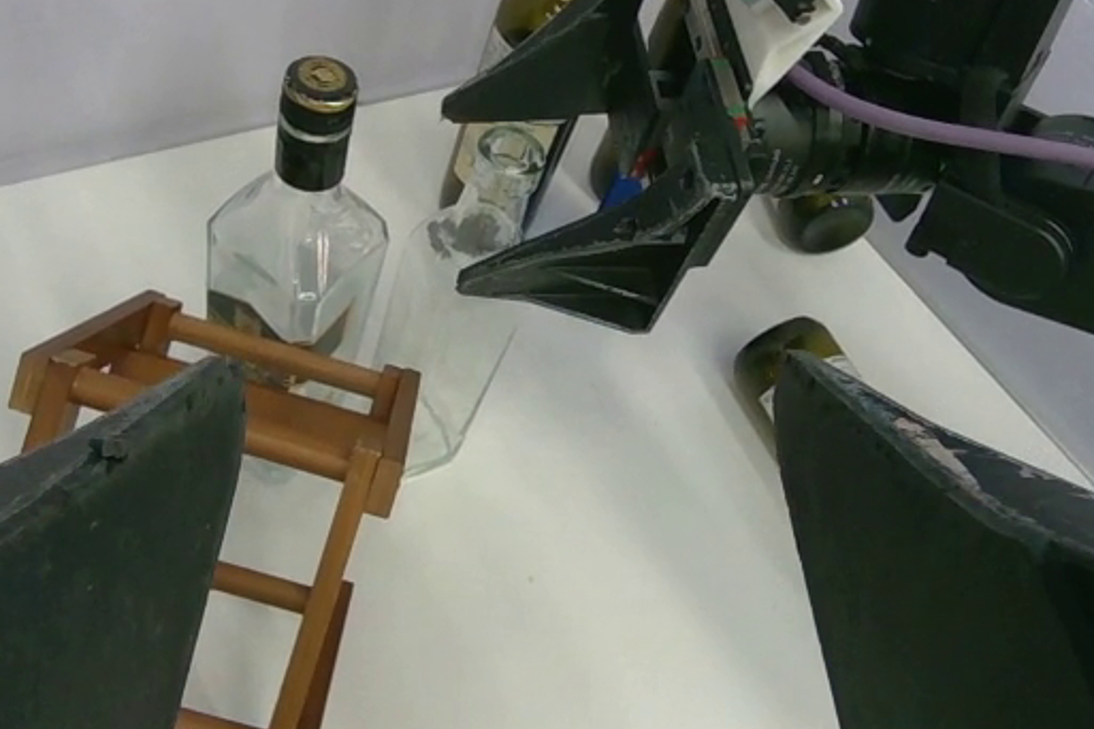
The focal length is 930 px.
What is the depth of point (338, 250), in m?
0.41
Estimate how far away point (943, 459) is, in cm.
9.7
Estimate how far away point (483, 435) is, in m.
0.59
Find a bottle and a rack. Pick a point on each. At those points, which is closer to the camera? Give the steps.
Bottle: at (448, 331), depth ≈ 45.3 cm
Rack: at (129, 344), depth ≈ 38.8 cm
Depths: 38.8 < 45.3
Closer: rack
